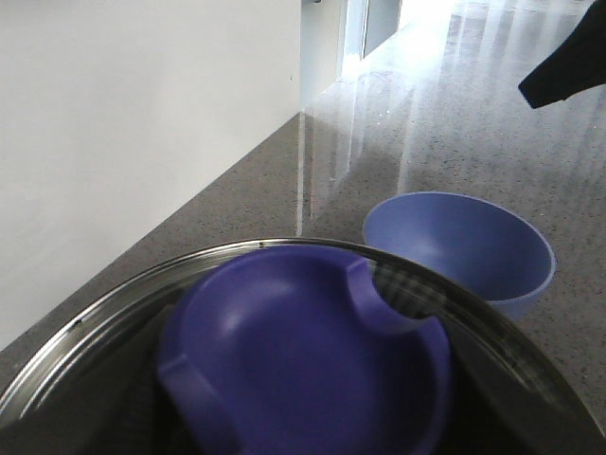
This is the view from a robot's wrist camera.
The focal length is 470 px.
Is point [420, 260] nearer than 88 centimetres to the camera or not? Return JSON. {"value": true}
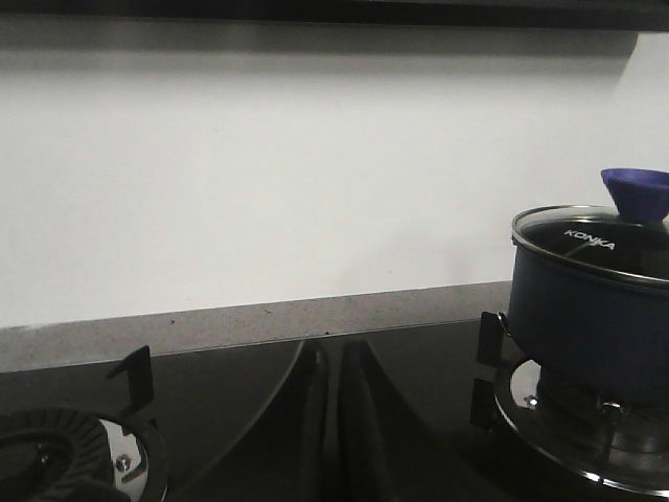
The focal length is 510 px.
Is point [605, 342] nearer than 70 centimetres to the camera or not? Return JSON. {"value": true}
